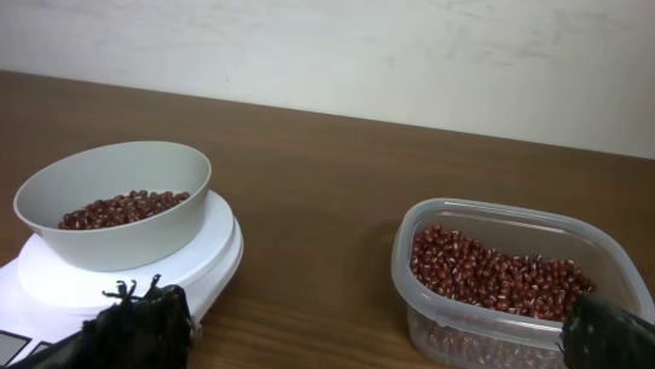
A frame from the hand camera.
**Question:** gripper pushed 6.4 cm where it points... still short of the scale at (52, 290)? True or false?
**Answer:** true

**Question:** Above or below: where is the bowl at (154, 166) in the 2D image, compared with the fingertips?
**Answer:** In the 2D image, the bowl at (154, 166) is above the fingertips.

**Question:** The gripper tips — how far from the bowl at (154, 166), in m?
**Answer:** It measures 0.311 m.

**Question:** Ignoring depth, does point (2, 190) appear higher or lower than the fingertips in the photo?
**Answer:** Point (2, 190) is higher in the photo.

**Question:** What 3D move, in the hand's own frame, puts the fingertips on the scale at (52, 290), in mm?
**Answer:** Move 217 mm left, 109 mm down and 124 mm forward.

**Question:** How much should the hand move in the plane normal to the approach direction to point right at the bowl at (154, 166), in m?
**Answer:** To center the bowl at (154, 166) on the tool axis, the gripper moves 0.198 m left and 0.068 m down.

